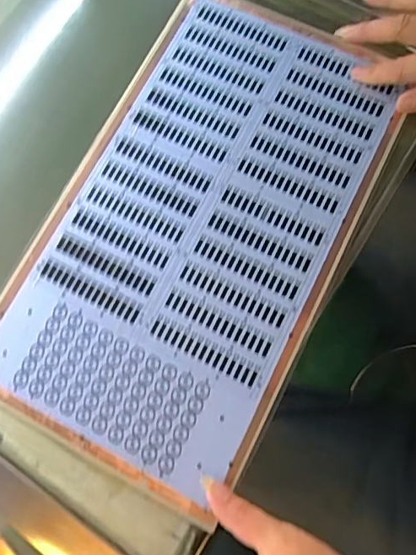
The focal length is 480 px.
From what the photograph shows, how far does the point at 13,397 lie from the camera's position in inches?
14.29

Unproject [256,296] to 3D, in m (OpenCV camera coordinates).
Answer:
(0.037, 0.014, 0.373)

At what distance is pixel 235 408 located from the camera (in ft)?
1.175

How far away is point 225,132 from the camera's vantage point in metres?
0.400

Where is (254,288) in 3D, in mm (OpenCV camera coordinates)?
(36, 7, 375)

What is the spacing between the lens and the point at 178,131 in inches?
15.67

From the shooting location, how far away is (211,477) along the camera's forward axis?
34.9cm

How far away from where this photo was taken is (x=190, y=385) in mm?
362

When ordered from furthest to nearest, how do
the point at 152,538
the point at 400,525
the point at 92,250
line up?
1. the point at 400,525
2. the point at 92,250
3. the point at 152,538

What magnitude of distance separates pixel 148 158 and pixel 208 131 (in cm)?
5.6

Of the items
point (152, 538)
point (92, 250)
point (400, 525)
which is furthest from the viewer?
point (400, 525)

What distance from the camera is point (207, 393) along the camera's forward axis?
0.361 meters

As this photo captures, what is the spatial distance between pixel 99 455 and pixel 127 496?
3.4 centimetres

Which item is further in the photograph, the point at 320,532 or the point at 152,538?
the point at 320,532

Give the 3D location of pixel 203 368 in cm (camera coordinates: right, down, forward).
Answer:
(-0.3, 6.6, 36.4)

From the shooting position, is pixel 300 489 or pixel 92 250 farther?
pixel 300 489

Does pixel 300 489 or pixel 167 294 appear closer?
pixel 167 294

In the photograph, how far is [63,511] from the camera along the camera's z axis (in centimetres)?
35.0

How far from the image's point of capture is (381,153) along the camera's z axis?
396mm

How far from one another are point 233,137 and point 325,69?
0.341 feet

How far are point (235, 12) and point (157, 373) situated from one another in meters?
0.319

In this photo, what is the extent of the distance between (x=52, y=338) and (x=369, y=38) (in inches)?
13.92

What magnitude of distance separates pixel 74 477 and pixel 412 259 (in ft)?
1.383
